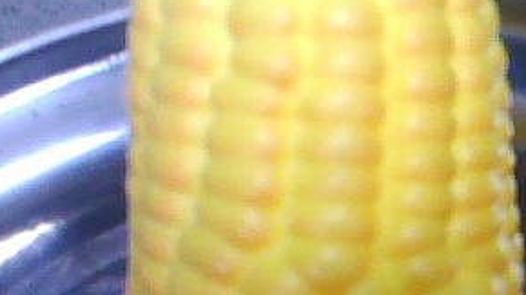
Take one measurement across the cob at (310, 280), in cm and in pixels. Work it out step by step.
Real size ≈ 4.4 cm
Opposite edges: (129, 282), (521, 279)
Apparent size = √((521 - 129)² + (282 - 279)²) = 392 px
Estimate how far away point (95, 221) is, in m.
0.153
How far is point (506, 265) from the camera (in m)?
0.097
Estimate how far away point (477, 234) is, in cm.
9.3
